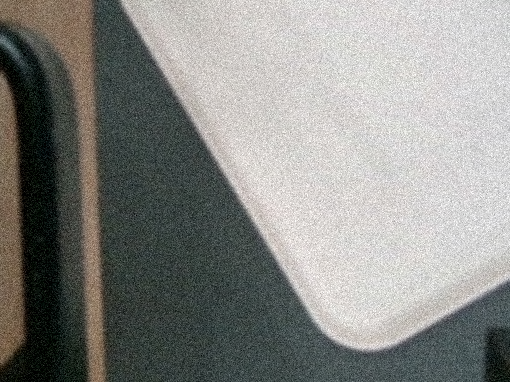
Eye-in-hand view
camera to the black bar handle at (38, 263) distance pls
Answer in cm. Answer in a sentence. The depth is 12.7 cm.
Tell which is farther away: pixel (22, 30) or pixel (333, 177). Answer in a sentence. My answer is pixel (333, 177).
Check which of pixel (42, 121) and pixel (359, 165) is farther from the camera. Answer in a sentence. That would be pixel (359, 165).
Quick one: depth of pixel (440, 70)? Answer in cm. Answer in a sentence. I'd say 36.7 cm.
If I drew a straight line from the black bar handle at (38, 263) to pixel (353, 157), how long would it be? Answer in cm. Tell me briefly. Around 27.3 cm.
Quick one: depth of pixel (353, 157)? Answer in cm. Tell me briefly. 38.2 cm from the camera.
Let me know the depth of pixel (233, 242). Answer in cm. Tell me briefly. About 40.2 cm from the camera.
